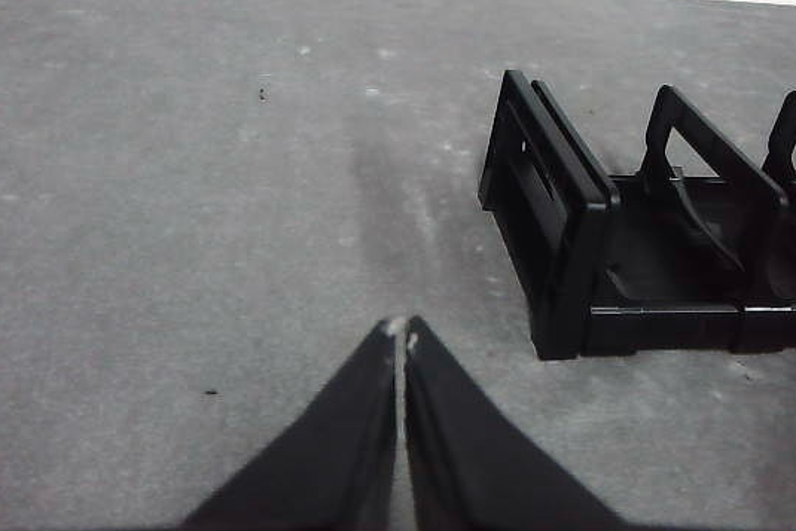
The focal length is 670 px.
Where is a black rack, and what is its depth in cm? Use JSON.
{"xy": [738, 259], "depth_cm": 29.7}
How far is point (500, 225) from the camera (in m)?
0.36
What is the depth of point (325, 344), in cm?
27.7
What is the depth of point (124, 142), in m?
0.39
